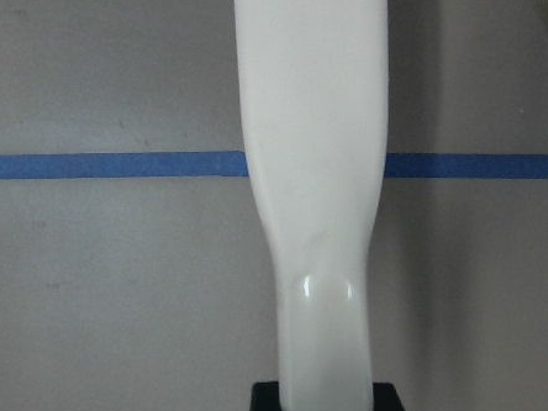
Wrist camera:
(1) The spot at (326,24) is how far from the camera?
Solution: In this image, the depth of the spot at (326,24) is roughly 13.9cm.
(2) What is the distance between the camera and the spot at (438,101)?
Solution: In camera coordinates, the spot at (438,101) has a depth of 22.6cm.
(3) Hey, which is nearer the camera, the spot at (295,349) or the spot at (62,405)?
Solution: Weighing the spot at (295,349) against the spot at (62,405) for camera distance, the nearer is the spot at (295,349).
